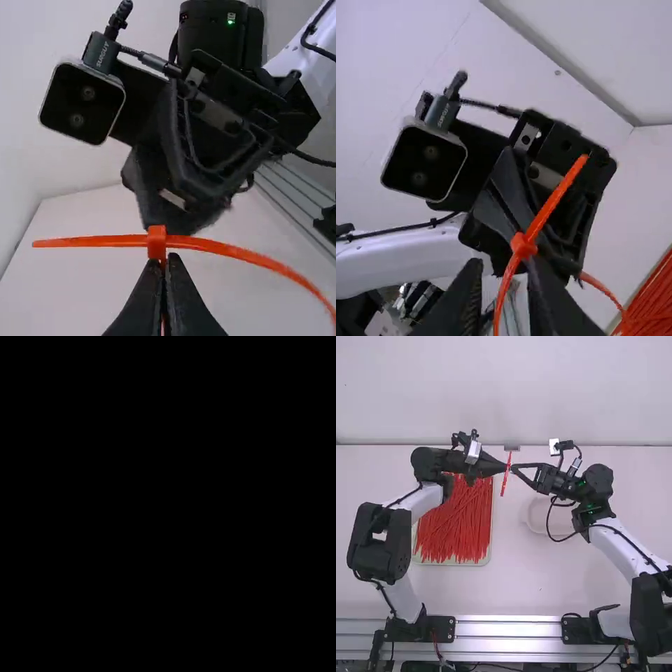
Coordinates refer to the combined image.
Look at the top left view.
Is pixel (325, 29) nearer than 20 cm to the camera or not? no
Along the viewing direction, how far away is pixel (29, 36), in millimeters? about 762 mm
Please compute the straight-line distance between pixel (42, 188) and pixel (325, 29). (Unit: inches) about 36.1 in
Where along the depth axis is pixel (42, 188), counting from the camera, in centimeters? about 94.1 cm
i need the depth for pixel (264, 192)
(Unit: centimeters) about 74.2 cm
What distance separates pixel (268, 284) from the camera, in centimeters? about 48.5 cm
